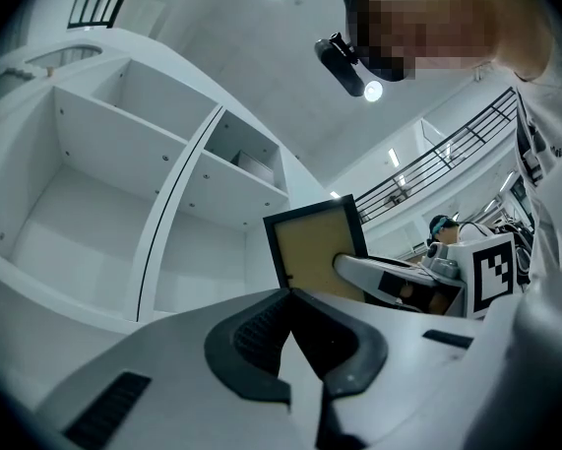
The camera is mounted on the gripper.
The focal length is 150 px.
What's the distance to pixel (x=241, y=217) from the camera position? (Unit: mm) About 468 millimeters from the camera.
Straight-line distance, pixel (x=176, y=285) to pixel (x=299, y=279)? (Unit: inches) roughly 13.5 inches
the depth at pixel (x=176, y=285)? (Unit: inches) Pixel (x=176, y=285) sits about 13.1 inches away.
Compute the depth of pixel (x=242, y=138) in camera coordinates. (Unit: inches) Roughly 20.8 inches.
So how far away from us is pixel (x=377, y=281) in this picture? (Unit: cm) Depth: 12.1 centimeters.
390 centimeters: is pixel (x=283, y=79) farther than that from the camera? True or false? False
